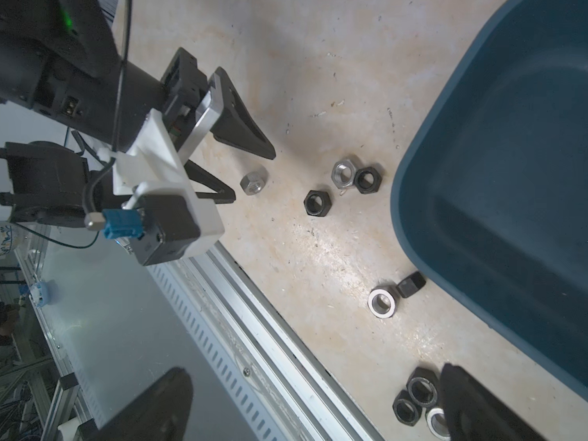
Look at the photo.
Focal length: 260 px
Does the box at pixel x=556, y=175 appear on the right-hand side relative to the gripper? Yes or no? yes
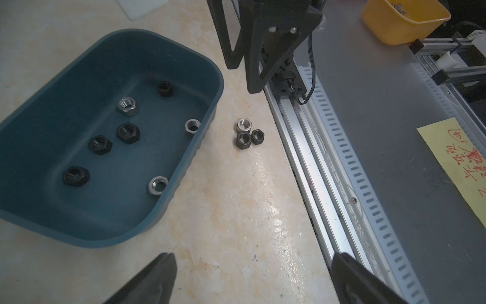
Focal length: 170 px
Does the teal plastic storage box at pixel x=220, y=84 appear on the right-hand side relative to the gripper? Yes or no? no
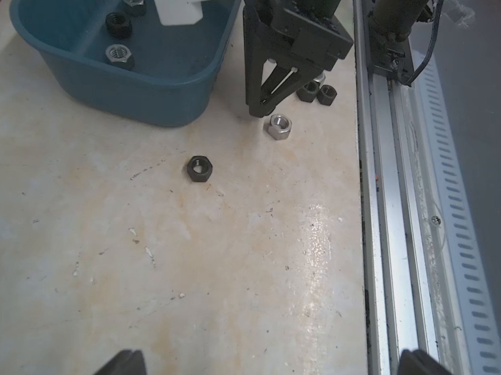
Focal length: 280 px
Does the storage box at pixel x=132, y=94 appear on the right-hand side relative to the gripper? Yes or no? no
